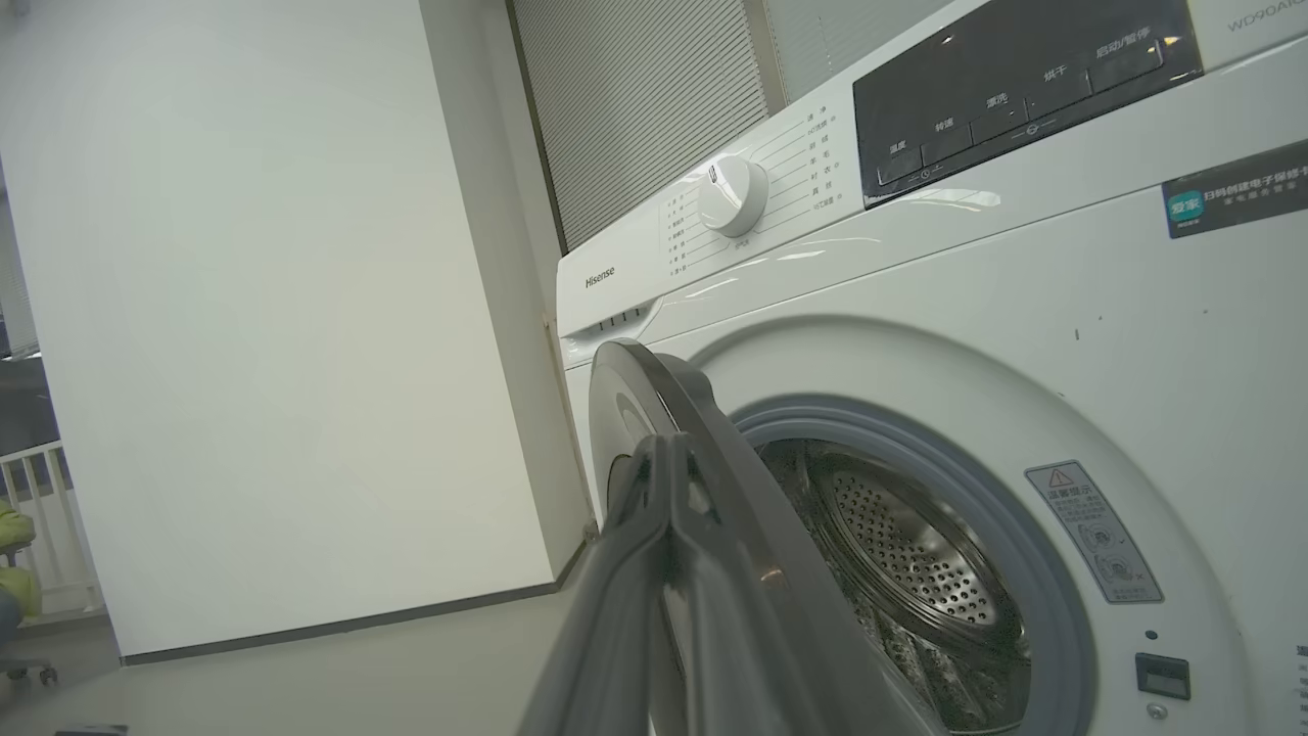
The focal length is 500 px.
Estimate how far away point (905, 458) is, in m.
0.32
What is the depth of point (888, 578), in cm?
37.9
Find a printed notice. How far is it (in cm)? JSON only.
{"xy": [1065, 487], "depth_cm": 25.8}
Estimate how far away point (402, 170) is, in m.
1.27
